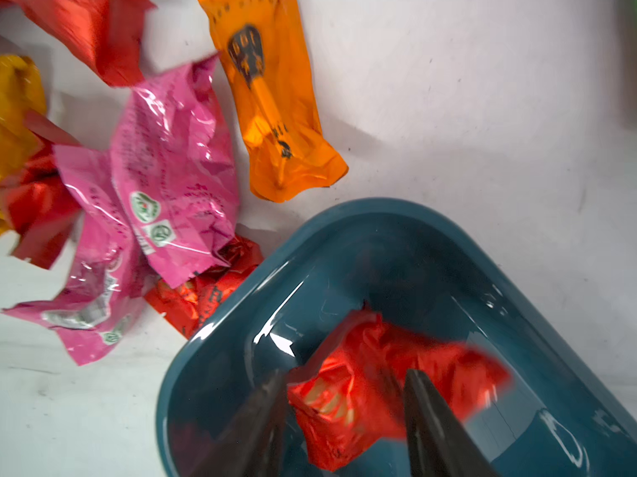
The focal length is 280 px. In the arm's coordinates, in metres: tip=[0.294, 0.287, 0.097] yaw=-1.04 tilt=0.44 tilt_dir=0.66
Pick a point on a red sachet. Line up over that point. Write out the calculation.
Red sachet: pixel (346, 388)
Spot straight below the gripper: (356, 312)
Offset right in the image ≈ -0.002 m
Offset up in the image ≈ -0.007 m
Image right, in the arm's axes = (cos(yaw), sin(yaw)) = (cos(-1.04), sin(-1.04)) = (0.506, -0.862)
Image up, in the arm's axes = (-sin(yaw), cos(yaw)) = (0.862, 0.506)
Move = offset right × image right + offset up × image up = -0.002 × (0.506, -0.862) + (-0.007) × (0.862, 0.506) = (-0.007, -0.002) m
Goal = tip + move = (0.294, 0.287) + (-0.007, -0.002) = (0.287, 0.285) m
Distance to move = √((-0.007)² + (-0.002)²) = 0.007 m
Lined up already (within 0.02 m)? 0.007 < 0.02, so yes
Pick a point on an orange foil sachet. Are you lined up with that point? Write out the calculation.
Orange foil sachet: pixel (189, 303)
Spot straight below the gripper: (356, 312)
Offset right in the image ≈ -0.095 m
Offset up in the image ≈ 0.007 m
Image right, in the arm's axes = (cos(yaw), sin(yaw)) = (cos(-1.04), sin(-1.04)) = (0.506, -0.862)
Image up, in the arm's axes = (-sin(yaw), cos(yaw)) = (0.862, 0.506)
Move = offset right × image right + offset up × image up = -0.095 × (0.506, -0.862) + 0.007 × (0.862, 0.506) = (-0.042, 0.085) m
Goal = tip + move = (0.294, 0.287) + (-0.042, 0.085) = (0.252, 0.372) m
Distance to move = √((-0.042)² + 0.085²) = 0.095 m
Lined up (within 0.02 m)? 0.095 ≥ 0.02, so no
